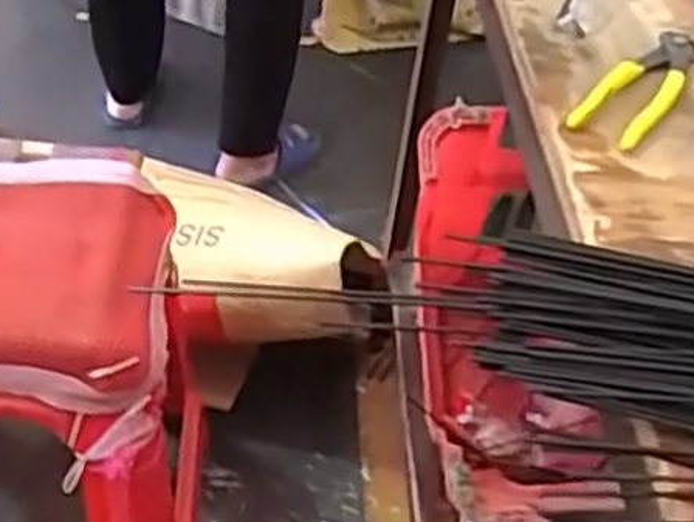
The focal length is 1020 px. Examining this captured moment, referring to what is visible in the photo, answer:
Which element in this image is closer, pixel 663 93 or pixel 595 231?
pixel 595 231

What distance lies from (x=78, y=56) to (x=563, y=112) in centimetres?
155.0

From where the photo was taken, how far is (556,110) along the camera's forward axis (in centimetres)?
72.1

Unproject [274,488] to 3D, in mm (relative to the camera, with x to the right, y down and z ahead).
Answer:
(-94, 292, 1323)

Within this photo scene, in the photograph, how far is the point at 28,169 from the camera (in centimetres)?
102.1

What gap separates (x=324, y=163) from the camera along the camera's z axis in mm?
1808

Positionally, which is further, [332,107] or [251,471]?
[332,107]

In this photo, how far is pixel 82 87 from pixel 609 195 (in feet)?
5.210

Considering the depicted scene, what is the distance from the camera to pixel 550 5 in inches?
32.83

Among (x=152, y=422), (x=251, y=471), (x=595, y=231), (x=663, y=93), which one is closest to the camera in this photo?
(x=595, y=231)

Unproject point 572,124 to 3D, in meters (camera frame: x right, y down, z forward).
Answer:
(0.147, -0.091, 0.696)

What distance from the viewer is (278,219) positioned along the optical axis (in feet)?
4.440

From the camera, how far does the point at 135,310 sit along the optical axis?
2.995 feet

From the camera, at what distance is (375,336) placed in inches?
59.47

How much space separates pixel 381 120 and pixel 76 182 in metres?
0.920

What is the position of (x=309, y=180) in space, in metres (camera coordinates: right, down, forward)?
(-0.069, -0.142, 1.802)

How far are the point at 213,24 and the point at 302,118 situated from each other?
24.6 cm

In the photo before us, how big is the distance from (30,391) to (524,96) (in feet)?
1.593

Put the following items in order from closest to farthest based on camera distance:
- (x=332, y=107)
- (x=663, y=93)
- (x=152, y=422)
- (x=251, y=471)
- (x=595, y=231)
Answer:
1. (x=595, y=231)
2. (x=663, y=93)
3. (x=152, y=422)
4. (x=251, y=471)
5. (x=332, y=107)

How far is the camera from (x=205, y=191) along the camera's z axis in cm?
138.6

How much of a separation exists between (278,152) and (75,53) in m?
0.561

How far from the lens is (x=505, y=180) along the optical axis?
1.133 m
